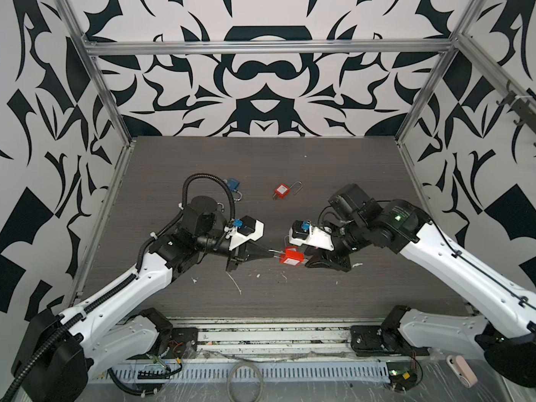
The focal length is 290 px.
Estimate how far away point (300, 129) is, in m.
1.275
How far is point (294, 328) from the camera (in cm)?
78.5
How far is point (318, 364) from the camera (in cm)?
72.7
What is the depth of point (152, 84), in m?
1.098
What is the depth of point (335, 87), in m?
1.110
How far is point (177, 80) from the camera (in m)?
1.083
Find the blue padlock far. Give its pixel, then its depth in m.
(232, 184), 1.078 m
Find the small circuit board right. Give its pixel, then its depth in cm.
(403, 375), 71.5 cm
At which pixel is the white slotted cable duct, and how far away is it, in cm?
(149, 370), 74.0 cm
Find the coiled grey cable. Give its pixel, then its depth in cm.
(259, 372), 71.2 cm
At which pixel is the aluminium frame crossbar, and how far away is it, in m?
(438, 47), 0.981 m
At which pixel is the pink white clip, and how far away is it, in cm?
(458, 364), 69.5 cm
